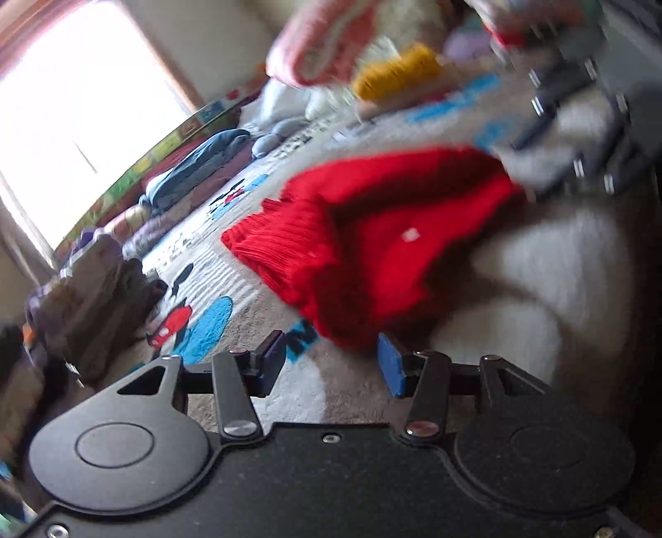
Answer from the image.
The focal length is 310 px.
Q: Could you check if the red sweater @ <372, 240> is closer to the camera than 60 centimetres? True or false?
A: true
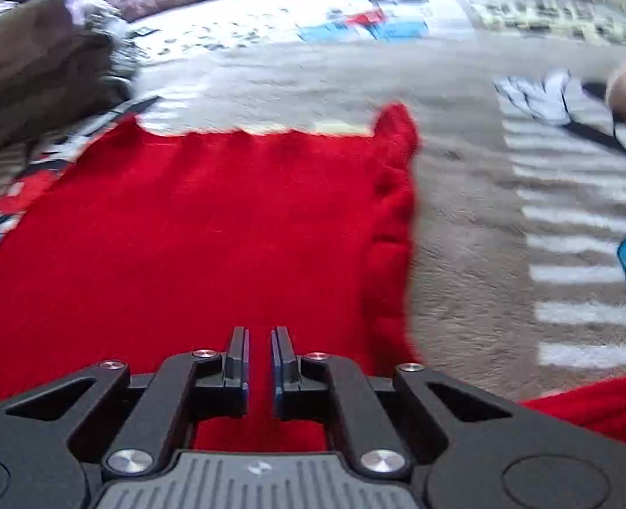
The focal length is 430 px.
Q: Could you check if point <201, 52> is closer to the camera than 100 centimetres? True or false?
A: true
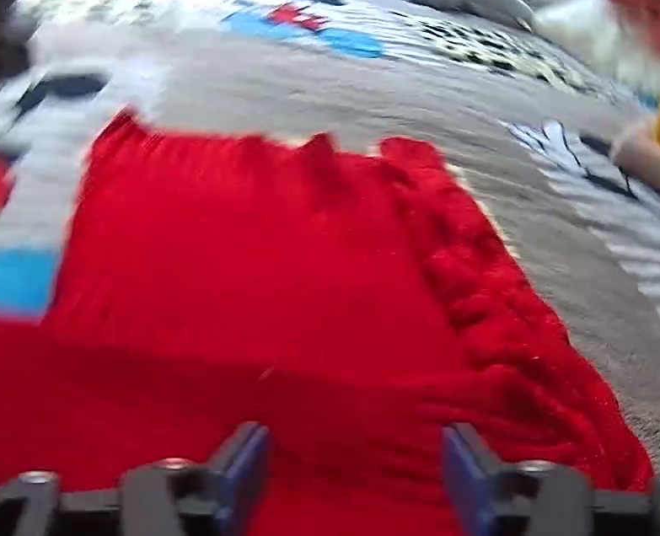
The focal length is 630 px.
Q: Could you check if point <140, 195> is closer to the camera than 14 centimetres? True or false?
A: false
